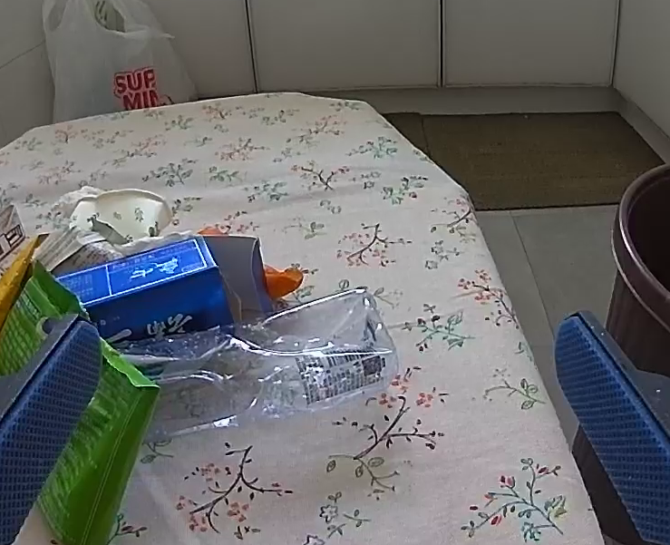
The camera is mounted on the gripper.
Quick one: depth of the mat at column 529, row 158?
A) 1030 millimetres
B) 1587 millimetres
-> A) 1030 millimetres
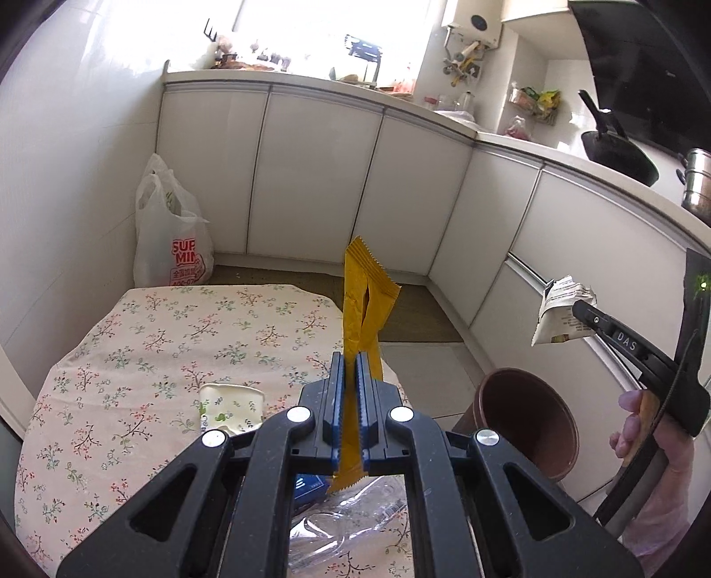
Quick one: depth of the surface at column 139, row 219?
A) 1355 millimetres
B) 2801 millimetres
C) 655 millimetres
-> C) 655 millimetres
